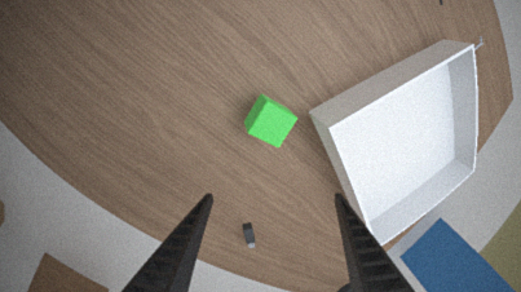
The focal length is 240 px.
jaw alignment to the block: Left: 7 millimeters, up: 17 millimeters.
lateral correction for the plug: Left: 42 millimeters.
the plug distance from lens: 289 millimeters.
